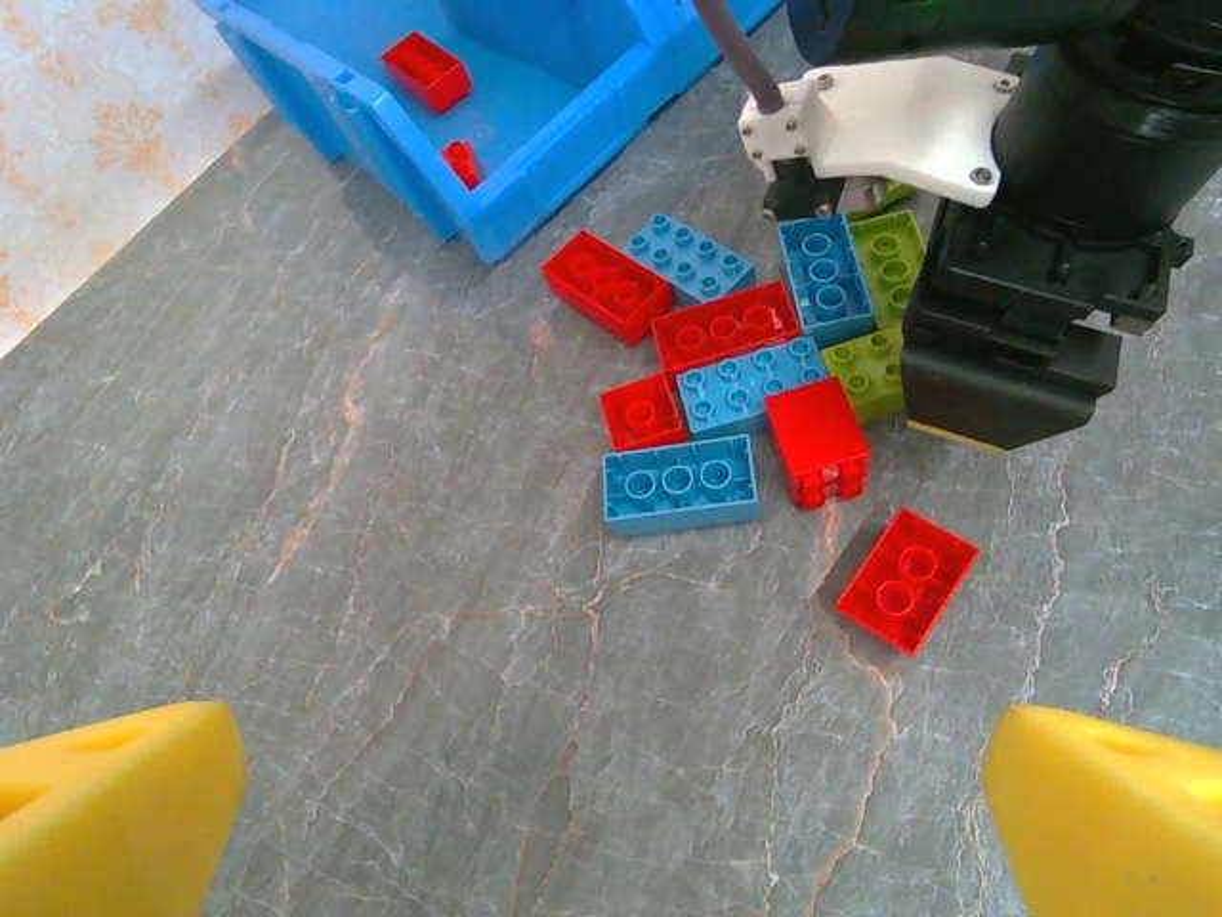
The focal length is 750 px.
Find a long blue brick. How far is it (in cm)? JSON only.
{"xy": [701, 268], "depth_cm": 36.9}
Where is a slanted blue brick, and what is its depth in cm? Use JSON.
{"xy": [694, 486], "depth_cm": 31.3}
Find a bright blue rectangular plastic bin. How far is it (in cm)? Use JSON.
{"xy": [537, 75], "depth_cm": 49.7}
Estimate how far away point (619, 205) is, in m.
0.43
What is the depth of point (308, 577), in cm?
36.8
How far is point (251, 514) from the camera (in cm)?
39.5
